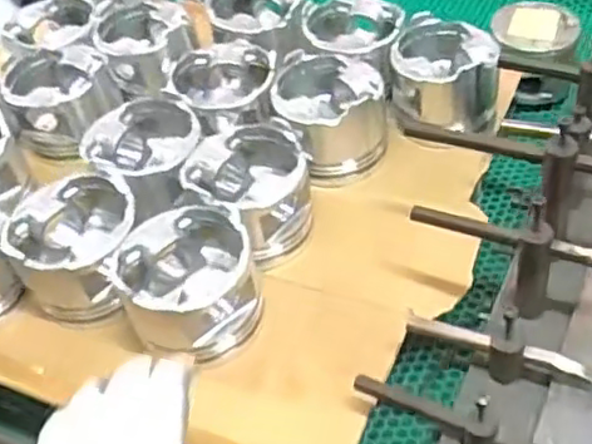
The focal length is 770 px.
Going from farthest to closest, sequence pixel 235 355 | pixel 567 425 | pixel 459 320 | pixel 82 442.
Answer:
pixel 459 320
pixel 235 355
pixel 567 425
pixel 82 442

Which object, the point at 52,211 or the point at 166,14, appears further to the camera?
the point at 166,14

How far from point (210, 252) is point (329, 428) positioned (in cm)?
17.8

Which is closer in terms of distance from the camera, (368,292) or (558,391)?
(558,391)

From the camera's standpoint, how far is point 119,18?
2.824 ft

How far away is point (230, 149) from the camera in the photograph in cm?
67.7

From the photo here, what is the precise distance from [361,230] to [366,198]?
0.03m

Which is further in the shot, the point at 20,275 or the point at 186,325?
the point at 20,275

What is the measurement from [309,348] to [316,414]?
63 mm

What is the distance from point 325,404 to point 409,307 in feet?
0.35

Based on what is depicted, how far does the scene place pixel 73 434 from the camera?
0.41m

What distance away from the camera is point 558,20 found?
2.981 feet

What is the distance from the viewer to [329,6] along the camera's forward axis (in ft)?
2.75

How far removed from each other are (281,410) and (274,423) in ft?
0.04

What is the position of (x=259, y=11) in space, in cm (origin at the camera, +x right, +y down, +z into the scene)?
(-4.1, -23.5, 87.0)

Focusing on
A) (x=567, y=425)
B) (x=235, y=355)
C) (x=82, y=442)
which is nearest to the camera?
(x=82, y=442)

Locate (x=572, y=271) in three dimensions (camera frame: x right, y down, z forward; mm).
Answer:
(221, 40, 601)

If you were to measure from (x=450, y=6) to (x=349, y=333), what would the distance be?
82.1cm

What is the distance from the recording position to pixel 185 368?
440 mm

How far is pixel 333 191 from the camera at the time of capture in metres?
0.70

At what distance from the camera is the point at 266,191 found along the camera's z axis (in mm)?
637

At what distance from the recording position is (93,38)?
2.679 ft

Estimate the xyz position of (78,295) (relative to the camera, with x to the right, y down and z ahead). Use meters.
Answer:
(-0.170, 0.058, 0.616)
